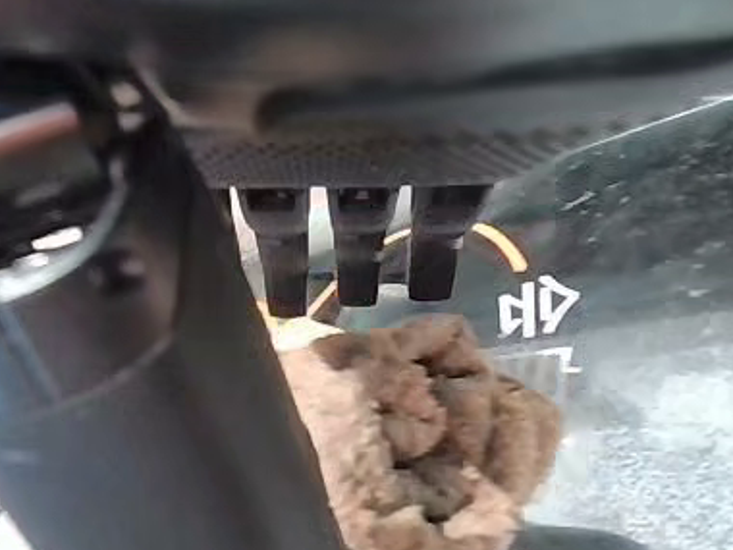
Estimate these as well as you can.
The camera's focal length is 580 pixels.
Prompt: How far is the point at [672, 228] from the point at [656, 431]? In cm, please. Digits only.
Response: 6.8

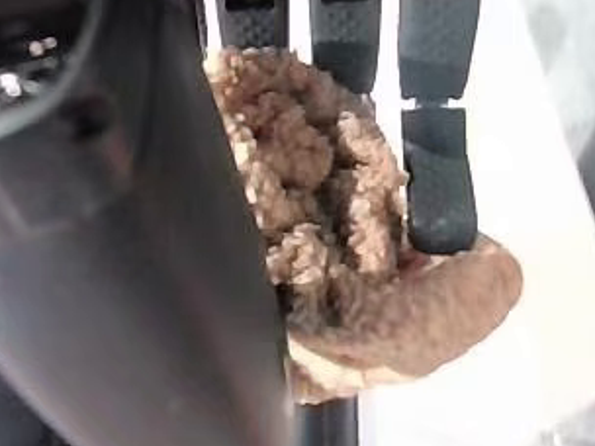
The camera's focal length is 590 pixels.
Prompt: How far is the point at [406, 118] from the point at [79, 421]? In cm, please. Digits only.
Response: 9.2

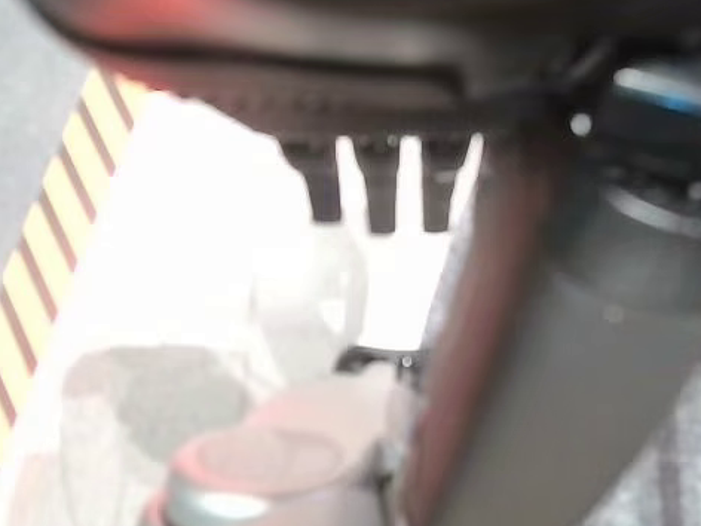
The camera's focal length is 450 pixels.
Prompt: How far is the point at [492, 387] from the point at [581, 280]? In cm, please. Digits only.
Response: 2.1

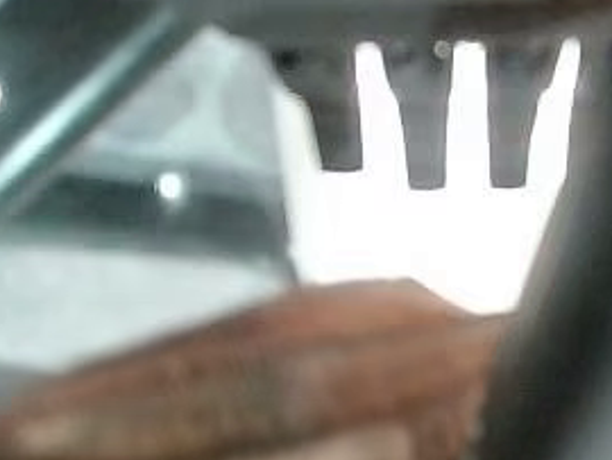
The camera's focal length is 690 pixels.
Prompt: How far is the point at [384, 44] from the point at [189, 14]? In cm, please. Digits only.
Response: 3.0

